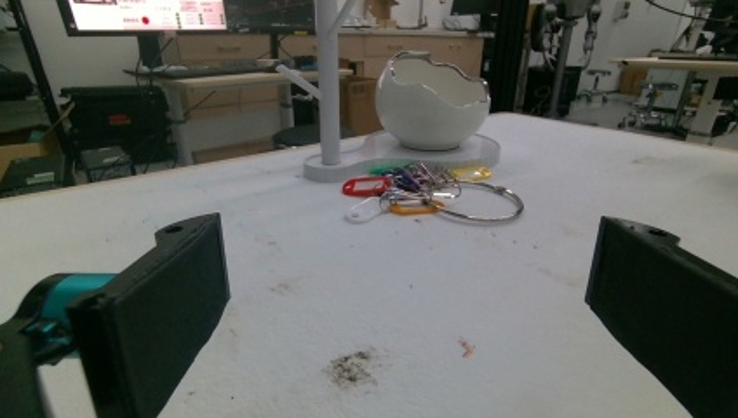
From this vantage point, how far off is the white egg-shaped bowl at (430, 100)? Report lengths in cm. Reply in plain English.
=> The distance from the camera to the white egg-shaped bowl at (430, 100) is 39.7 centimetres.
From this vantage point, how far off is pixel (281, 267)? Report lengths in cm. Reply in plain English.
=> The distance from the camera to pixel (281, 267) is 24.2 centimetres.
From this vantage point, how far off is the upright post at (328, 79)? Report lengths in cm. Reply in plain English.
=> The distance from the camera to the upright post at (328, 79) is 36.5 centimetres.
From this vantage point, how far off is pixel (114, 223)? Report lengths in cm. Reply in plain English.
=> The distance from the camera to pixel (114, 223) is 29.5 centimetres.
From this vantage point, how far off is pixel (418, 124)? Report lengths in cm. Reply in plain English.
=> The distance from the camera to pixel (418, 124) is 41.4 centimetres.
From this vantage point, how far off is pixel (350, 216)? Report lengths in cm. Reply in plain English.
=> The distance from the camera to pixel (350, 216) is 31.0 centimetres.
